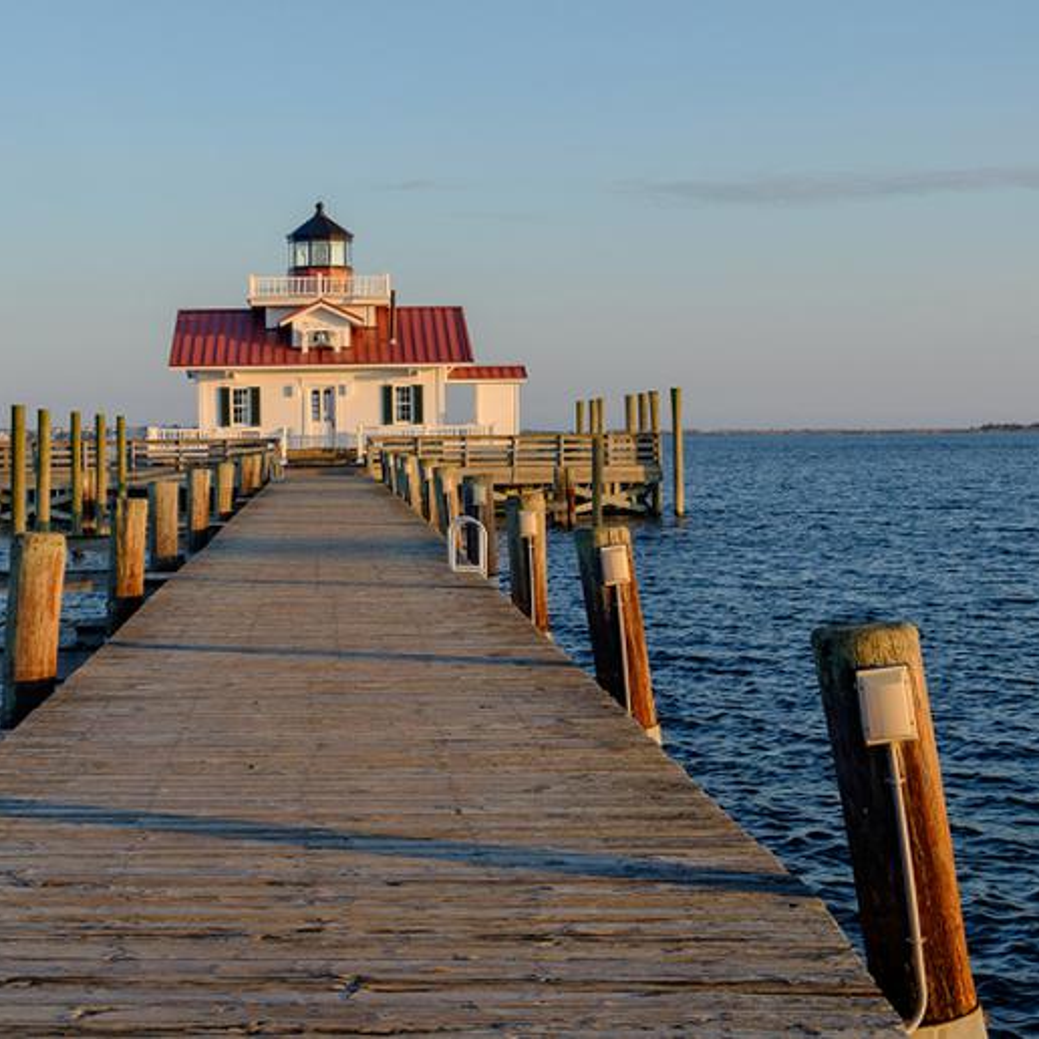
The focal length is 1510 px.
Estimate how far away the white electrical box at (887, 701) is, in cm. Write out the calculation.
Endpoints: (882, 666), (892, 744)
Physical size ≈ 27.3 cm
Size in the image = √((892 - 882)² + (744 - 666)²) = 79 px
Depth = focal length × physical size / size in the image = 1510 × 27.3 / 79 = 521.8 cm
